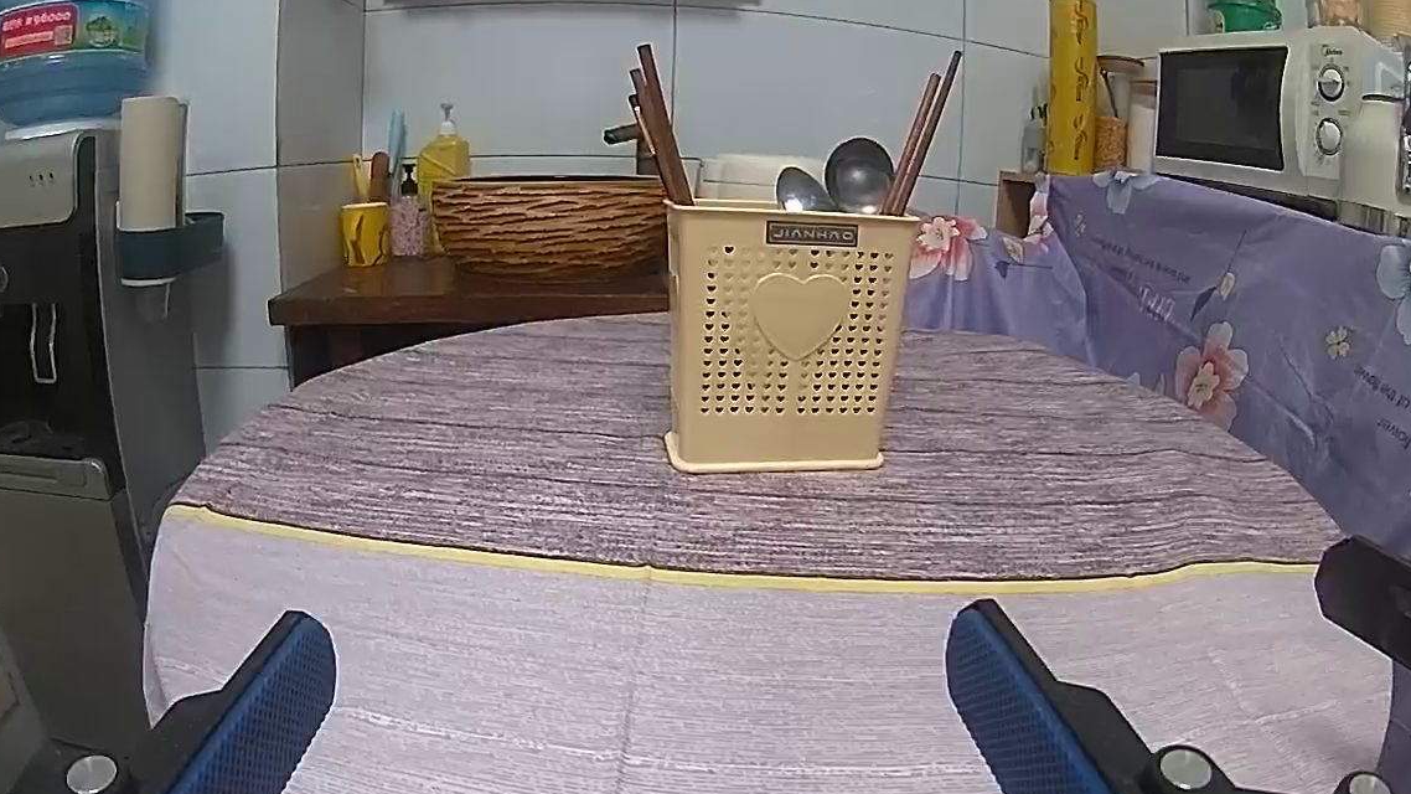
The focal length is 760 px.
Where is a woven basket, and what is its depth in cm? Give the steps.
Location: (499, 223)
Opposite edges: (548, 178), (548, 278)
Apparent size = 278 − 178 = 100 px
True size ≈ 13.8 cm
Depth = focal length × true size / apparent size = 760 × 13.8 / 100 = 104.9 cm
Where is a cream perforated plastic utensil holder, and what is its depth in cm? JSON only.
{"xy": [780, 303], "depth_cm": 41.7}
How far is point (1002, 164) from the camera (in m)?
1.43
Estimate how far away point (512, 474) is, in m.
0.44
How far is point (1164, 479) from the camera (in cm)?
42.2
